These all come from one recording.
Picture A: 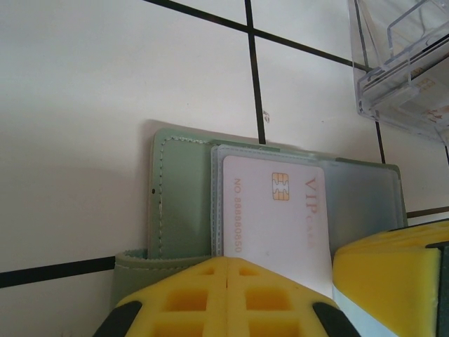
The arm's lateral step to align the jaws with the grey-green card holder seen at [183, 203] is 0.016 m to the left.
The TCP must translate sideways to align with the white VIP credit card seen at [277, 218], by 0.020 m to the right.
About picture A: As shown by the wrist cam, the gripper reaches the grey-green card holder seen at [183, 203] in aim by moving up.
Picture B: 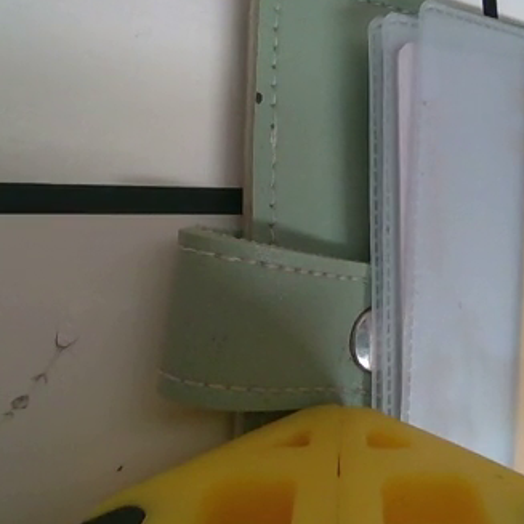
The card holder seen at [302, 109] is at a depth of 0.097 m.
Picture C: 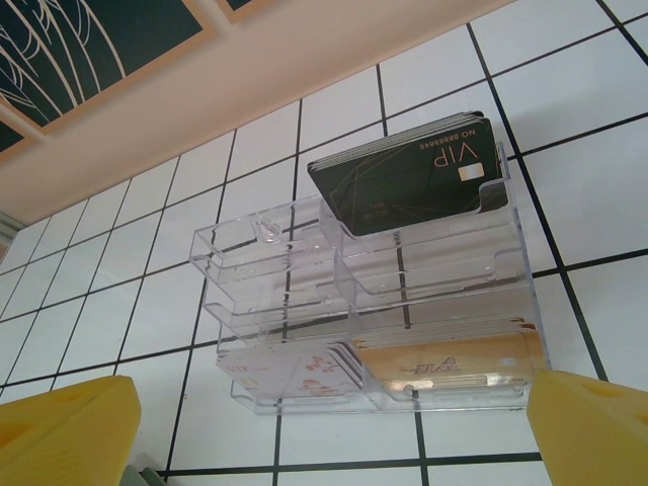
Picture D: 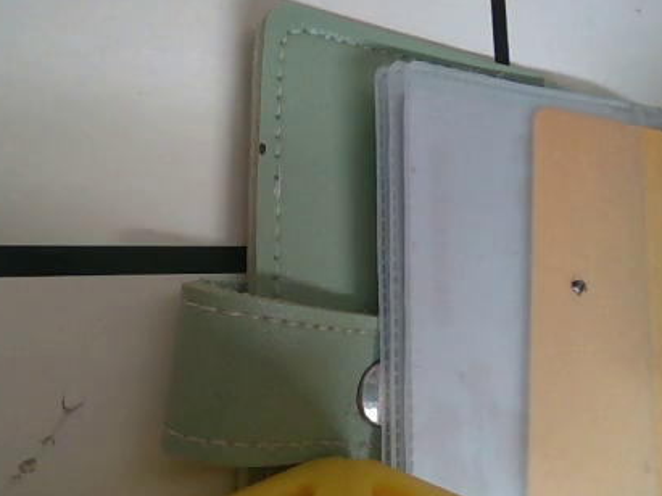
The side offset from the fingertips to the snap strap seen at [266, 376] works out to 0.010 m to the left.
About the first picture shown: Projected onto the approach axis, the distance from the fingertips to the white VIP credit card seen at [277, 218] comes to 0.023 m.
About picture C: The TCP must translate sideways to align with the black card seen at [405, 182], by 0.039 m to the right.
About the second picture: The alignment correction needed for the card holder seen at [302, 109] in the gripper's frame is 0.006 m to the left and 0.043 m up.
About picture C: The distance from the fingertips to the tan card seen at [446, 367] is 0.145 m.
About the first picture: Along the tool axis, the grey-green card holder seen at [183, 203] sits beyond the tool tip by 0.016 m.
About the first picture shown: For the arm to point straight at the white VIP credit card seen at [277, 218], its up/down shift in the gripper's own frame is 0.005 m up.
